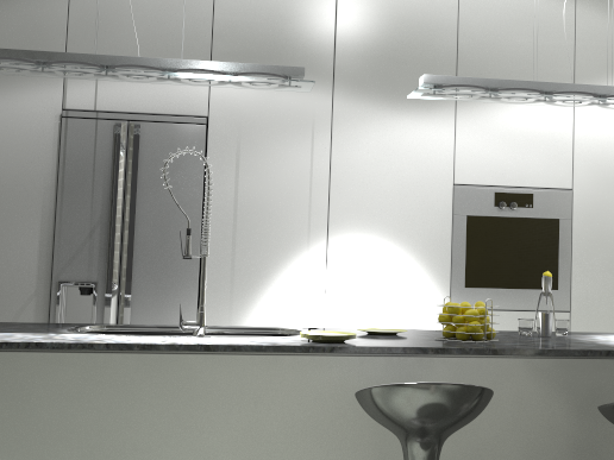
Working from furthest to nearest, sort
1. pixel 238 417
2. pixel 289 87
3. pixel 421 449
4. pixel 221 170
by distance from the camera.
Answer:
pixel 221 170, pixel 289 87, pixel 238 417, pixel 421 449

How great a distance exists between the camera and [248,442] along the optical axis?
3894mm

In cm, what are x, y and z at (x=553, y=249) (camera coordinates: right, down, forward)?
(140, 11, 592)

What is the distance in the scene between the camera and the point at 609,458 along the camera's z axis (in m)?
3.99

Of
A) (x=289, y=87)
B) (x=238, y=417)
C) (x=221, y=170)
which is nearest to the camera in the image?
(x=238, y=417)

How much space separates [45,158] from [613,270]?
319 centimetres

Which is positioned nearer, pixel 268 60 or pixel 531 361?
pixel 531 361

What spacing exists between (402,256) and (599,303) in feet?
3.85

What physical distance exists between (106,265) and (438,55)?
2.14m

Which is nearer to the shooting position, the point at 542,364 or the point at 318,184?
the point at 542,364

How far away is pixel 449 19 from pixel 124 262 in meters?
2.23

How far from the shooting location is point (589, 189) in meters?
5.95

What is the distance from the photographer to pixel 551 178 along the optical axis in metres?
5.93

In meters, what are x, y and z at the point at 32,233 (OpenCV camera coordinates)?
(-1.42, 0.01, 5.72)

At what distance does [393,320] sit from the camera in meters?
5.85

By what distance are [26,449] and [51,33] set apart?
8.70ft

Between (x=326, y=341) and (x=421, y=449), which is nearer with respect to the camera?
(x=421, y=449)

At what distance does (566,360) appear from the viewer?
13.1 feet

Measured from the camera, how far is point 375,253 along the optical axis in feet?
19.2

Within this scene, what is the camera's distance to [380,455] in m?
3.93

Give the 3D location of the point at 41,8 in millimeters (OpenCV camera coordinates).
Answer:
(-1409, -1182, 5740)

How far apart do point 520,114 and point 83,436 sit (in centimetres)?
319

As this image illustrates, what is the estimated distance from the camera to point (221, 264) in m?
5.79
